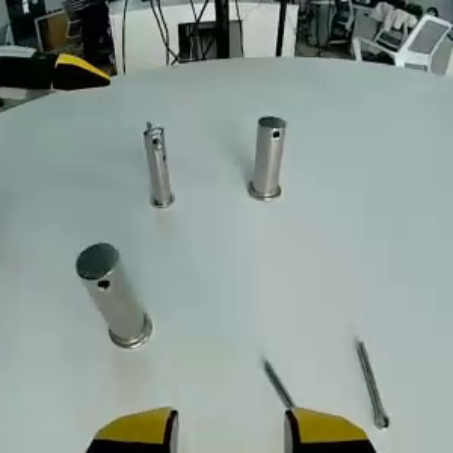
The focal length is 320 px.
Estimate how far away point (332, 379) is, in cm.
15.7
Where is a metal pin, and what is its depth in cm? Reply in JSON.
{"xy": [98, 263], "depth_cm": 12.4}
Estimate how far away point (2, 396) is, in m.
0.15
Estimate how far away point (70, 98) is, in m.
0.40
